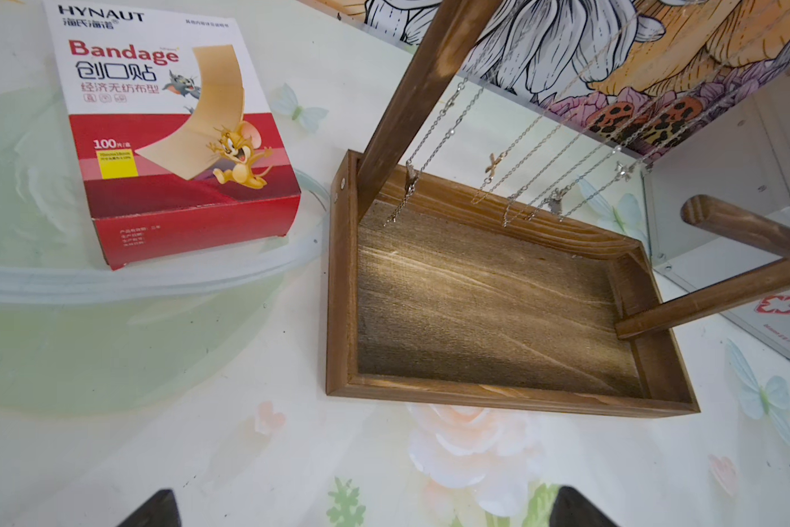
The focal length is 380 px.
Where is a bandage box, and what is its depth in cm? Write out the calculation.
Position in the image: (167, 127)
Endpoints: (151, 10), (205, 248)
Span in the image = sqrt((205 - 151)^2 + (248 - 10)^2) = 244 px
Physical span: about 13.6 cm
Distance from the camera = focal length * physical span / span in the image = 380 * 13.6 / 244 = 21.2 cm
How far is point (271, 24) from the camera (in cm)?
33.0
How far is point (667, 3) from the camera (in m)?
0.387
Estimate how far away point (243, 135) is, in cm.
21.9
